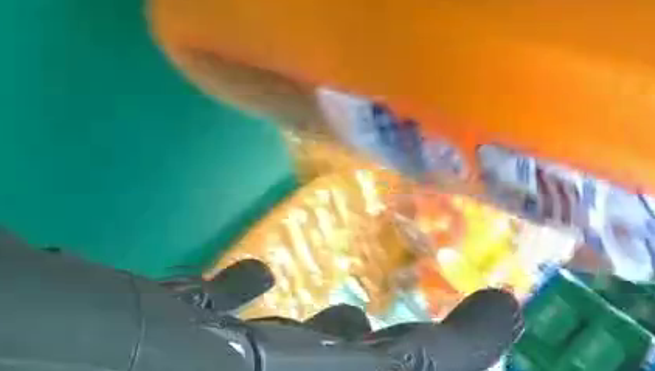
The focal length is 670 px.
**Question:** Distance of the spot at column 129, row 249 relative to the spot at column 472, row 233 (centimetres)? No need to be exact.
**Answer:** Looks like 25 centimetres.

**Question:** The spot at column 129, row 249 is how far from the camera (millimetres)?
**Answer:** The spot at column 129, row 249 sits about 347 millimetres away.

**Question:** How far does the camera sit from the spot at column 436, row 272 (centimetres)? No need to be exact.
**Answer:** That's 52 centimetres.

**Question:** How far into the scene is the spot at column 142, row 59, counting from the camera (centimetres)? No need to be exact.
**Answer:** Its depth is about 30 centimetres.

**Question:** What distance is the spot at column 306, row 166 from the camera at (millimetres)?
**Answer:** The spot at column 306, row 166 sits about 410 millimetres away.

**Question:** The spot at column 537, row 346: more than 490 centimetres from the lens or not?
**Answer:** no

